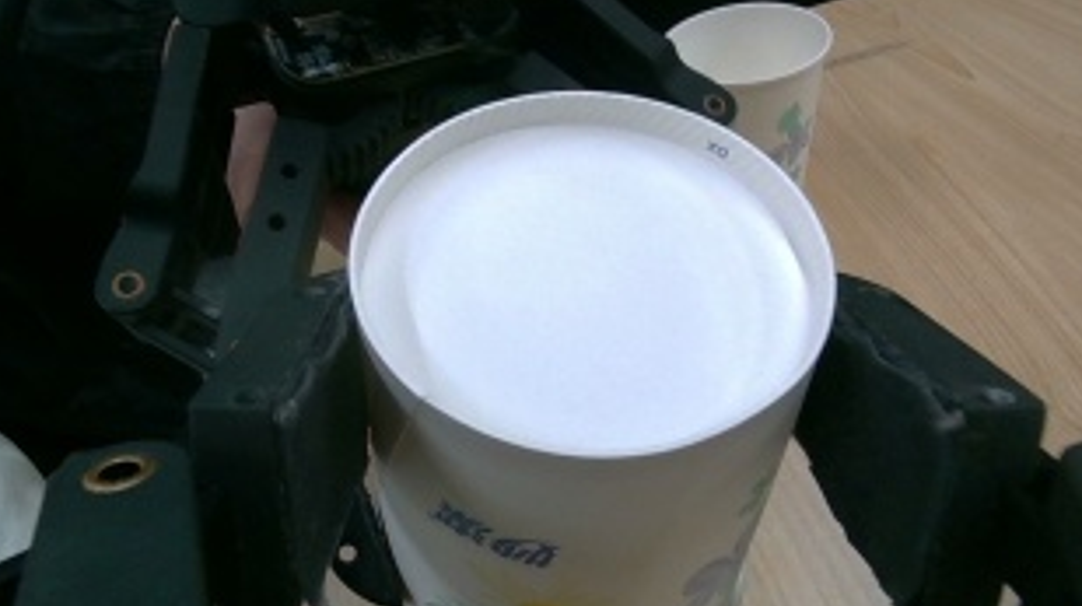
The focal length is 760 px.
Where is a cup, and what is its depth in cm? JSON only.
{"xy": [593, 278], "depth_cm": 8.6}
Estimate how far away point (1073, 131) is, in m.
0.358
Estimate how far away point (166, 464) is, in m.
0.066
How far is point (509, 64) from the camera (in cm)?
15.6
